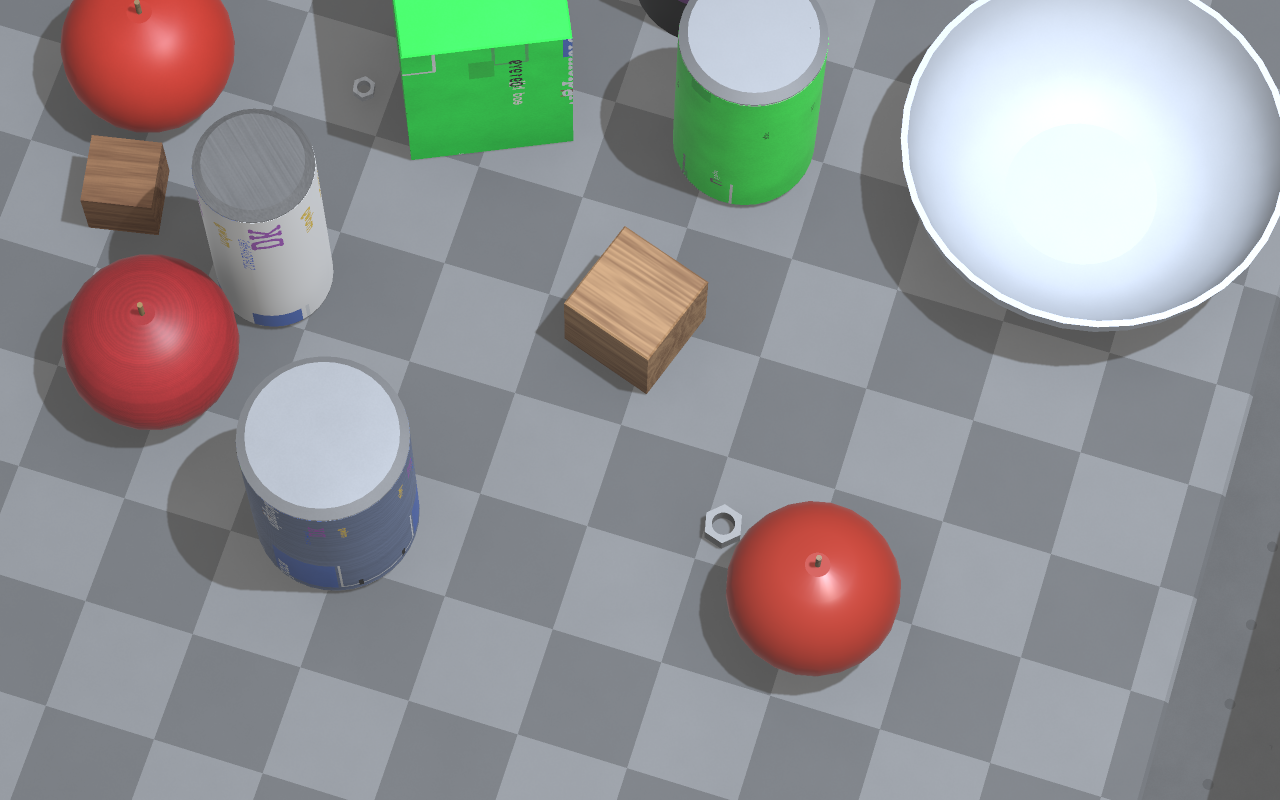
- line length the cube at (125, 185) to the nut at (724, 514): 0.31 m.
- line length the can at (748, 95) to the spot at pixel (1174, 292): 0.23 m.
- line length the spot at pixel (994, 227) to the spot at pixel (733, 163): 0.13 m.
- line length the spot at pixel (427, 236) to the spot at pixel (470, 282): 0.03 m.
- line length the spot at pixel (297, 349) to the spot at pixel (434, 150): 0.11 m.
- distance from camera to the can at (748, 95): 1.69 m.
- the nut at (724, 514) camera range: 1.75 m.
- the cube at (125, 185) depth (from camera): 1.77 m.
